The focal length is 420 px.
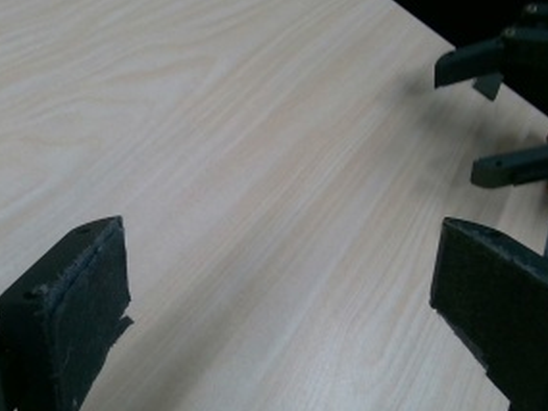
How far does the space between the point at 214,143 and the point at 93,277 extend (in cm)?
15.2

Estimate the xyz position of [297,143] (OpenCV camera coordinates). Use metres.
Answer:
(0.013, -0.036, 0.246)

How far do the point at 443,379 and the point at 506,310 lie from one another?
14.2cm

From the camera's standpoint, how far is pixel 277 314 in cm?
18.3

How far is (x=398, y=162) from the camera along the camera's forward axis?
10.74 inches

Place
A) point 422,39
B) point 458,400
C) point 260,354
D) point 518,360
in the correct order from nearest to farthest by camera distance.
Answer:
point 518,360 < point 260,354 < point 458,400 < point 422,39

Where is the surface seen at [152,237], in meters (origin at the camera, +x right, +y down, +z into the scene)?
(-0.053, 0.014, 0.180)

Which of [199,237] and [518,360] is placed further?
[199,237]

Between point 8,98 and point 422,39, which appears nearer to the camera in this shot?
point 8,98

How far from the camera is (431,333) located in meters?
0.211

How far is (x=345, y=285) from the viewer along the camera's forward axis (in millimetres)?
206

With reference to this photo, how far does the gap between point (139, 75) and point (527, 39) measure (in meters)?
0.231

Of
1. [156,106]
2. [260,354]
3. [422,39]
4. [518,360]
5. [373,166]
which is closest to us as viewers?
[518,360]

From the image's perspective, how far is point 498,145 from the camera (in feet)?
1.087

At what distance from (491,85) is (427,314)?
240mm

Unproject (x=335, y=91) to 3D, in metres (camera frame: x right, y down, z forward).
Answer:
(0.041, -0.077, 0.288)

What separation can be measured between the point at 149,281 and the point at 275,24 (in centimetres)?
21.8

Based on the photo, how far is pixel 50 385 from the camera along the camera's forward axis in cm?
6.4

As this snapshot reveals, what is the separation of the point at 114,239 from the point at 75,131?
12.8 cm

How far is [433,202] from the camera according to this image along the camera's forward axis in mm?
265

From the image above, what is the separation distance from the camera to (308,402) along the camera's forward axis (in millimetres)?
168

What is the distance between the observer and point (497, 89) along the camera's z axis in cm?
36.7

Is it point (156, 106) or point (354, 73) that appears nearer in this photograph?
point (156, 106)
